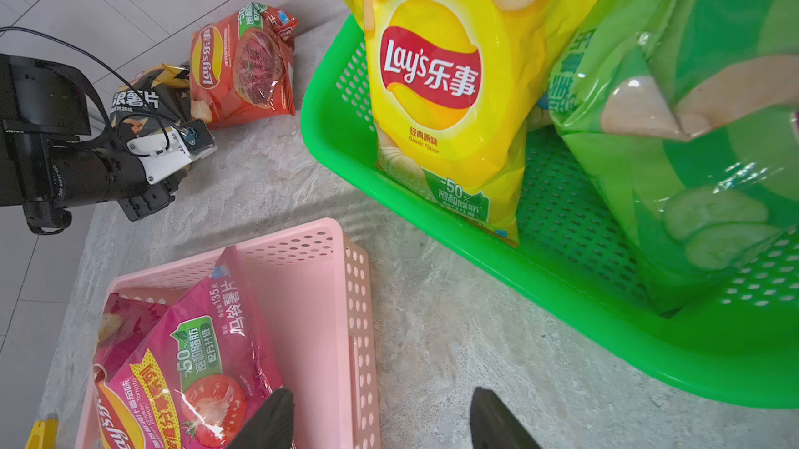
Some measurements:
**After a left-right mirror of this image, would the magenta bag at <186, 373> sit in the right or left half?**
right

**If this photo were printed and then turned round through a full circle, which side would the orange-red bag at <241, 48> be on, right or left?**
left

